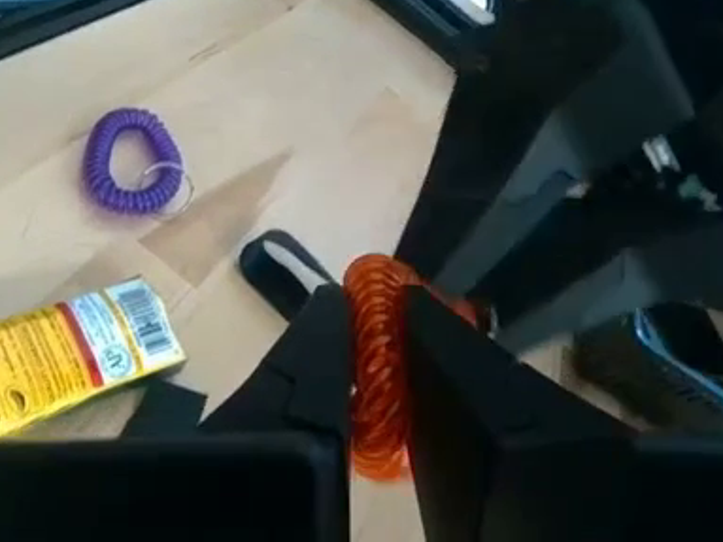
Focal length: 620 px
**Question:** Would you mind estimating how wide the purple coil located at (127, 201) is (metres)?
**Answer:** That'd be about 0.043 metres.

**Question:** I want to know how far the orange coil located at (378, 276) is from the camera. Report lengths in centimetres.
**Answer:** About 10.5 centimetres from the camera.

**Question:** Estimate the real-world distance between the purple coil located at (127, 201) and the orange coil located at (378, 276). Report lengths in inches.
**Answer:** approx 6.7 inches

